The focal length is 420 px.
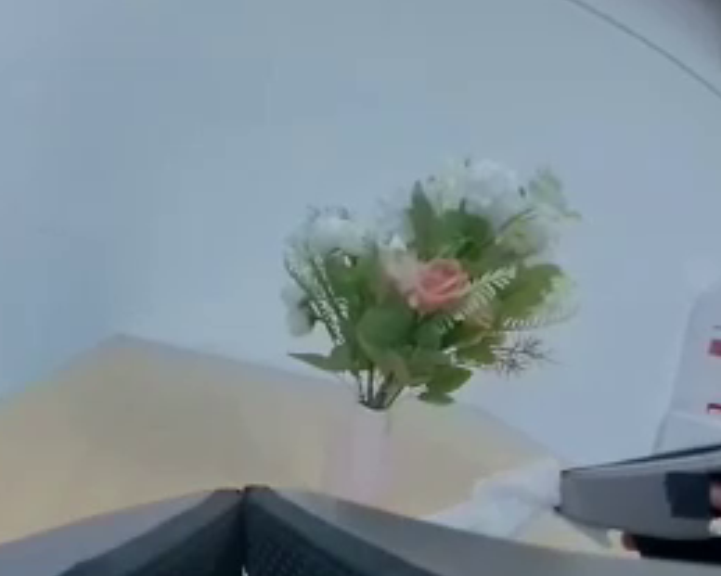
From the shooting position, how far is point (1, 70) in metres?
0.797

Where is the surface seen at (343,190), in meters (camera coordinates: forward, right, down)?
(1.076, -0.038, -0.250)

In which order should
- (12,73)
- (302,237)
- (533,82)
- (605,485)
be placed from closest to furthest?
(605,485), (302,237), (12,73), (533,82)

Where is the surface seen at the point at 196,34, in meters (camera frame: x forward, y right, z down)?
(0.954, -0.401, -0.682)

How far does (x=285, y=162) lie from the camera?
103.0 cm

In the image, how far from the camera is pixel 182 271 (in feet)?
3.166

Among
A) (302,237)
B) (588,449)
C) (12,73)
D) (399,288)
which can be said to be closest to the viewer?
(399,288)

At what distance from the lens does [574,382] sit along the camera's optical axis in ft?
4.353

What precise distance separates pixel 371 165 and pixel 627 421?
1259 mm

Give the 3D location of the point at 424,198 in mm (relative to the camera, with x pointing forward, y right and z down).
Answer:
(314, 48, -65)

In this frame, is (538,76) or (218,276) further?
(538,76)

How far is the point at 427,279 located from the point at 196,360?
717 millimetres

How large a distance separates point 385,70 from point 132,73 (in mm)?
680

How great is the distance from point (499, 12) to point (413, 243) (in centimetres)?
127.9

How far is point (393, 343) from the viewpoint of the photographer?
355mm

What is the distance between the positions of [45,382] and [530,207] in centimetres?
60.5

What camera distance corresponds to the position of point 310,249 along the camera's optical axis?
0.383 meters

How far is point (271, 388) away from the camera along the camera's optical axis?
32.71 inches

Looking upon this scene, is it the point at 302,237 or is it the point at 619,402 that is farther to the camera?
the point at 619,402

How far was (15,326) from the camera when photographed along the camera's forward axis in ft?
2.754

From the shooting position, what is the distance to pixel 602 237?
1.336 meters

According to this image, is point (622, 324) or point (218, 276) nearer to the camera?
point (218, 276)

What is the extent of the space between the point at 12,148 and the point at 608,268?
179.9 centimetres
